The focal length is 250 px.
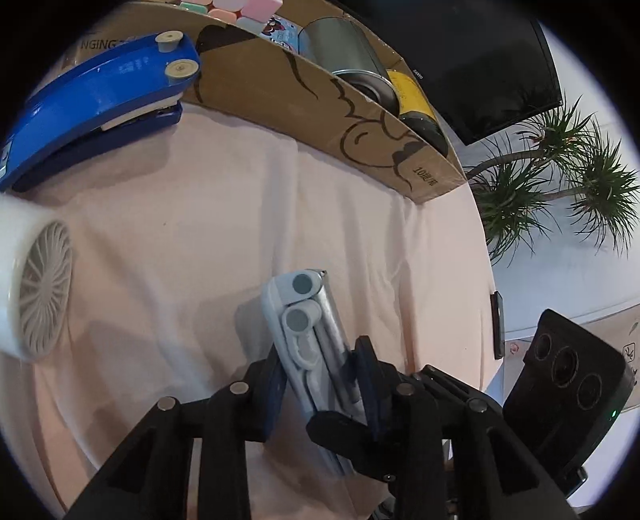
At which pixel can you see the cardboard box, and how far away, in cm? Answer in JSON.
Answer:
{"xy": [279, 95], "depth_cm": 13.3}

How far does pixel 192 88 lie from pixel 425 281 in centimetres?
28.0

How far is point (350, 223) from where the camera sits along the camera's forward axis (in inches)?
7.67

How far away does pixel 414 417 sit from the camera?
0.062m

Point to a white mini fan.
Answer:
(31, 288)

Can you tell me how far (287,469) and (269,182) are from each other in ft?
0.605

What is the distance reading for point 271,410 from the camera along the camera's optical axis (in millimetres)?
75

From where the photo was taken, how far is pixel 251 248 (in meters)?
0.138

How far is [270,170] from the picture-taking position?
157mm

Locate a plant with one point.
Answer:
(560, 180)

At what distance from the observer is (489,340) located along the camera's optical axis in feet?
1.340

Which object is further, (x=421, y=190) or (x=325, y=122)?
(x=421, y=190)

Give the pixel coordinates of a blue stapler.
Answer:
(95,104)

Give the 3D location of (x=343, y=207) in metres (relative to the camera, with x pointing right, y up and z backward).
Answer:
(0.019, 0.053, -0.194)

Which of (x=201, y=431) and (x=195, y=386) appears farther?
(x=195, y=386)

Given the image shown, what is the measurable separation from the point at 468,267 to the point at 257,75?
433 mm

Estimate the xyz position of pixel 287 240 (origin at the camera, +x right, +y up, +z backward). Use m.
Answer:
(-0.021, 0.020, -0.154)

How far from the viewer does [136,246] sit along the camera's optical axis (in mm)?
96

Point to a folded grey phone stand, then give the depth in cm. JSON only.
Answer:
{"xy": [308, 336], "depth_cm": 9.8}

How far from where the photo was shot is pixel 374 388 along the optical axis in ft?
0.265

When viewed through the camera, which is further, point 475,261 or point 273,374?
point 475,261

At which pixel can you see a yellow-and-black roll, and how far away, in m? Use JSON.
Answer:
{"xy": [416, 104], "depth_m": 0.182}

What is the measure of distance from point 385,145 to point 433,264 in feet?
0.544
